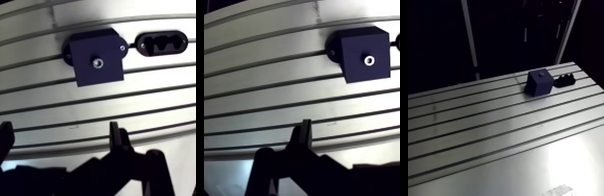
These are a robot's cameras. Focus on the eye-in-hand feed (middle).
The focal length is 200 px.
What's the as-the-crow-flies distance from the dark blue block @ (362, 51) to the spot at pixel (226, 136), in mm?
Answer: 373 mm
Which is farther away in this picture, the spot at pixel (234, 108) or the dark blue block @ (362, 51)?
Answer: the spot at pixel (234, 108)
As seen in the photo, which lies farther from the camera: the spot at pixel (339, 81) or the spot at pixel (226, 136)?
Answer: the spot at pixel (226, 136)
is the spot at pixel (213, 47) closer than 800 mm to the camera
Answer: yes
Checking: how far is the spot at pixel (318, 143) from my camera right now, in mm?
Answer: 465 mm
Find the distance between the spot at pixel (315, 129) and the camera. Answer in mm.
Answer: 442 mm
Please estimate how far the spot at pixel (315, 129) lies from the spot at pixel (301, 85). Answer in mm.
Answer: 110 mm
